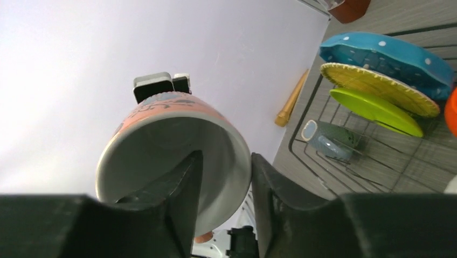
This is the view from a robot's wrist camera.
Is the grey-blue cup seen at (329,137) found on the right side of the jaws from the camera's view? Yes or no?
Yes.

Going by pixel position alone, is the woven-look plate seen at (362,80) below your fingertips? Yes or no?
No.

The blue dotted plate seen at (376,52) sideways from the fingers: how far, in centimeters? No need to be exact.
It's 18 centimeters to the right.

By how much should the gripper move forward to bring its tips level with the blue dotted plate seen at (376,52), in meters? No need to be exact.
It's 0.17 meters.

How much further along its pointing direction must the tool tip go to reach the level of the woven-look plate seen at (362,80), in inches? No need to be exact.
Around 8 inches to go.

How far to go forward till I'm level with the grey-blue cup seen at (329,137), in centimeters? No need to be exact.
It's 19 centimeters.

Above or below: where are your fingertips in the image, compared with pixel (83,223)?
In the image, the fingertips are above pixel (83,223).

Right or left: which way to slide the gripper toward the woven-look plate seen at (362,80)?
Right.

